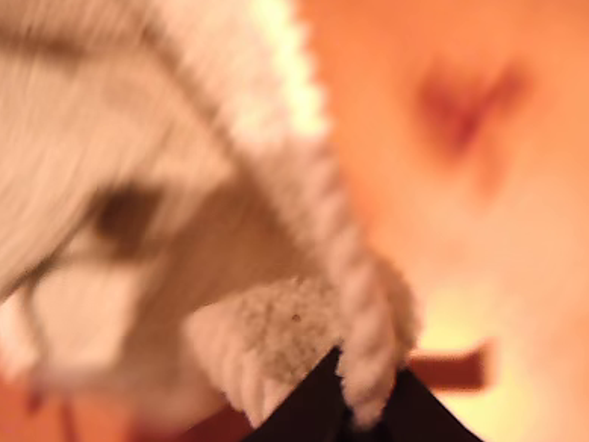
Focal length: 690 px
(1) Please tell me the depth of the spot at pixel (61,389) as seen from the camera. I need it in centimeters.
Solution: 30.7 centimeters
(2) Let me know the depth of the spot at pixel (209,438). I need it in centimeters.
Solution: 29.9 centimeters
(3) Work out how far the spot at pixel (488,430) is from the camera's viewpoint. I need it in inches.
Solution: 11.4 inches
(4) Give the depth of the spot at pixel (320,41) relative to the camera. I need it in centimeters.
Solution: 31.9 centimeters
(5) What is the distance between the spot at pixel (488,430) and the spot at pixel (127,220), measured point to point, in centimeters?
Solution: 17.3 centimeters
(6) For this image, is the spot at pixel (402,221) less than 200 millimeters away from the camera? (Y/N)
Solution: N
